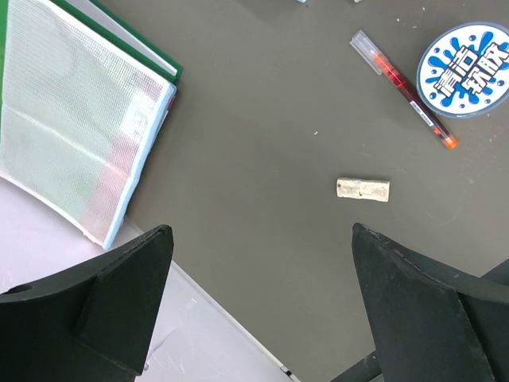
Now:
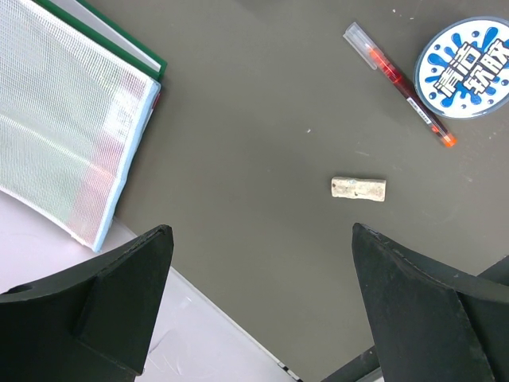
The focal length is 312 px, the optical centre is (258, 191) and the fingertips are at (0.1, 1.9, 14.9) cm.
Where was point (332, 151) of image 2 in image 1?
[338, 153]
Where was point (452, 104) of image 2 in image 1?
[452, 104]
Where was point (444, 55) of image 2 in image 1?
[444, 57]
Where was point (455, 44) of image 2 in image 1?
[453, 47]
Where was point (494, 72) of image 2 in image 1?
[490, 73]
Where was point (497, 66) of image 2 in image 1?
[493, 68]
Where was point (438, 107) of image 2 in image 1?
[438, 107]
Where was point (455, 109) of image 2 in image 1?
[454, 108]
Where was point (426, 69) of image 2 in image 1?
[427, 71]
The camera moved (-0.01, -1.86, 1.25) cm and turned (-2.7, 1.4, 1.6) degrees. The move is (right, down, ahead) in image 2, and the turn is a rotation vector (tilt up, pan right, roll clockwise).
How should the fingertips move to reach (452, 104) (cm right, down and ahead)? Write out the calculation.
In image 1: (452, 104)
Lens distortion: small
With the camera's turn undone = (452, 104) rotated by (2.7, -1.4, -1.6) degrees = (442, 84)
Shift in y = 84 - 104 = -20 px
Pixels from centre = 84 - 191 = -107 px
Depth = (focal length * move down - pixels from centre * move ahead) / shift = (312 * (-1.86) - (-107) * 1.25) / (-20) = (-580.32 - (-133.75)) / (-20) = -446.57 / (-20) = 22.3 cm
Right of the camera ~ 14.1 cm
Down from the camera ~ -6.3 cm
From the fingertips = (right, down, depth) - fingertips = (14.1, -6.3, 22.3) - (0.1, 1.9, 14.9) = (14.0, -8.2, 7.4) cm
Would the fingertips close on that exact spot? no
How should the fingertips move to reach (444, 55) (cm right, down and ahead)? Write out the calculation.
In image 1: (444, 57)
Lens distortion: small
With the camera's turn undone = (444, 57) rotated by (2.7, -1.4, -1.6) degrees = (434, 36)
Shift in y = 36 - 55 = -19 px
Pixels from centre = 36 - 191 = -155 px
Depth = (focal length * move down - pixels from centre * move ahead) / shift = (312 * (-1.86) - (-155) * 1.25) / (-19) = (-580.32 - (-193.75)) / (-19) = -386.57 / (-19) = 20.3 cm
Right of the camera ~ 12.3 cm
Down from the camera ~ -9.0 cm
From the fingertips = (right, down, depth) - fingertips = (12.3, -9.0, 20.3) - (0.1, 1.9, 14.9) = (12.2, -10.9, 5.4) cm
Would the fingertips close on that exact spot? no
